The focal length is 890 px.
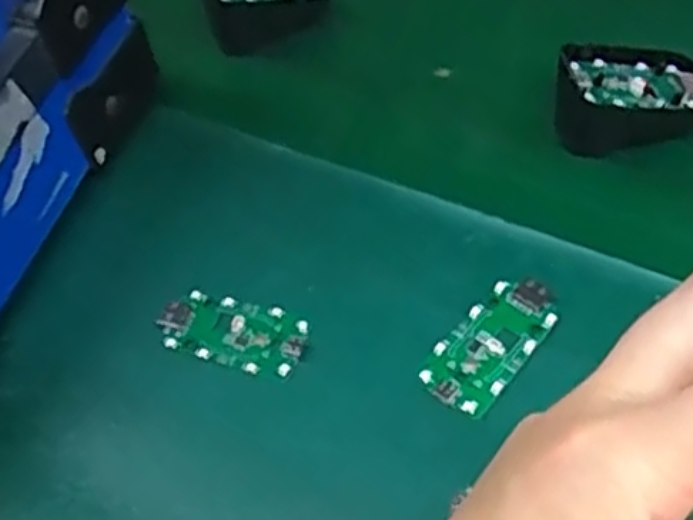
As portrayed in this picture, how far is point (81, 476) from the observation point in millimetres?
343

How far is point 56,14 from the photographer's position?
37.2 cm

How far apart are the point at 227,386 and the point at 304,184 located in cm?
11.1

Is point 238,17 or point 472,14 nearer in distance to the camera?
point 238,17

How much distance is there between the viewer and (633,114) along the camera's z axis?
39.8 cm

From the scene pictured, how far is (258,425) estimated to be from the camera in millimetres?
349

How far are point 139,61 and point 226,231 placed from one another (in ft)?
0.336

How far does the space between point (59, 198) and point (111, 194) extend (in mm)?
28

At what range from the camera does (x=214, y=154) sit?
0.433 metres

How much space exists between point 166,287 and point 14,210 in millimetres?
72

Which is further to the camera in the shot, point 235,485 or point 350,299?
point 350,299

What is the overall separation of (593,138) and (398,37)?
109.1 centimetres

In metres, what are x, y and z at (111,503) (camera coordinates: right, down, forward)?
(-0.090, 0.093, 0.336)

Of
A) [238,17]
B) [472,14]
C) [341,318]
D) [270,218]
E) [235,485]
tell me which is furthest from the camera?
[472,14]

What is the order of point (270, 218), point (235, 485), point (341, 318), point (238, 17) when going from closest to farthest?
point (235, 485), point (341, 318), point (270, 218), point (238, 17)

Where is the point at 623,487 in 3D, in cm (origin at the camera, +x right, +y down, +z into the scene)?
(4.6, 3.8, 14.9)

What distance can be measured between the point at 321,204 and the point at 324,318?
0.064 metres

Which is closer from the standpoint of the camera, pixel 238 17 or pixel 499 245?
pixel 499 245

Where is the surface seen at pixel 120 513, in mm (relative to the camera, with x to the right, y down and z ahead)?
(-86, 96, 334)

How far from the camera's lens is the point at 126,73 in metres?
0.433

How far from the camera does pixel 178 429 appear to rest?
35.1 cm

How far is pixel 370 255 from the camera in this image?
1.277ft

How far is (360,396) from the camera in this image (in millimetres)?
349
